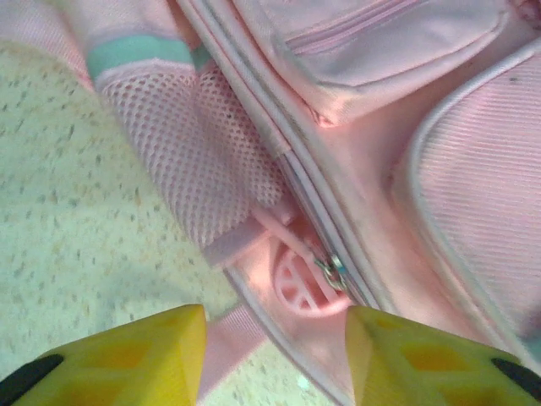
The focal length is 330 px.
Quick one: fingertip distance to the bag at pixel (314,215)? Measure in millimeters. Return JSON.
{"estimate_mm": 46}

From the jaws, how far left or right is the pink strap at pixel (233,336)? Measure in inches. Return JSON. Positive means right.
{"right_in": -0.9}

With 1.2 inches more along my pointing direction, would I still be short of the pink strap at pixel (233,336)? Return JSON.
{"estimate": true}

